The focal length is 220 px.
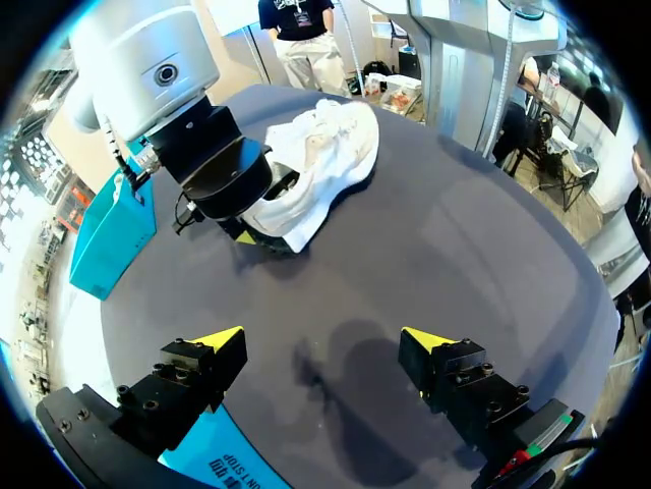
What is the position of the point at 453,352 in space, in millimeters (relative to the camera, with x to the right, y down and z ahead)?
(50, 40, 66)

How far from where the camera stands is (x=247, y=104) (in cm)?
66.6

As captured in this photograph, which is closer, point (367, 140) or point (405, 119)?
point (367, 140)

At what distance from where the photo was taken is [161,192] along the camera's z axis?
498 millimetres

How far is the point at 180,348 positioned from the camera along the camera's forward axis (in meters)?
0.07

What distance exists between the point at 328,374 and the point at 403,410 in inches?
4.03

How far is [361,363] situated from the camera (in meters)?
0.22

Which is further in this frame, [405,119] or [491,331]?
[405,119]

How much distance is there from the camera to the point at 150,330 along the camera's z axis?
0.29 meters

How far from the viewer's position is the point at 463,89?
420mm

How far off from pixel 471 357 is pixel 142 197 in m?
0.69

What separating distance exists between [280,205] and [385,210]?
0.16m

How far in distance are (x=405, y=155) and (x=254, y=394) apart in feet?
1.52

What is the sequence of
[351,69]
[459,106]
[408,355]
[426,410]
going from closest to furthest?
[408,355] < [426,410] < [459,106] < [351,69]

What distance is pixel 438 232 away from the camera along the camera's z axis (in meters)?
0.28

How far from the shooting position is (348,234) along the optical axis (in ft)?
1.00

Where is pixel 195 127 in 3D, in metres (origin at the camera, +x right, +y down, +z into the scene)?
(-0.108, -0.103, 0.137)

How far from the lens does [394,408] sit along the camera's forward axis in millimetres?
188

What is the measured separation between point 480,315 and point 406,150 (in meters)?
0.32

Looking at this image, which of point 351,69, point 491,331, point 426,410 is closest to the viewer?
point 426,410

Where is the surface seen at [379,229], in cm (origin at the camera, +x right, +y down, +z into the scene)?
(8.0, -2.8, 30.0)

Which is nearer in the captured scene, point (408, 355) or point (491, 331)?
point (408, 355)

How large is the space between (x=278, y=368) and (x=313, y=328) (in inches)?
2.74
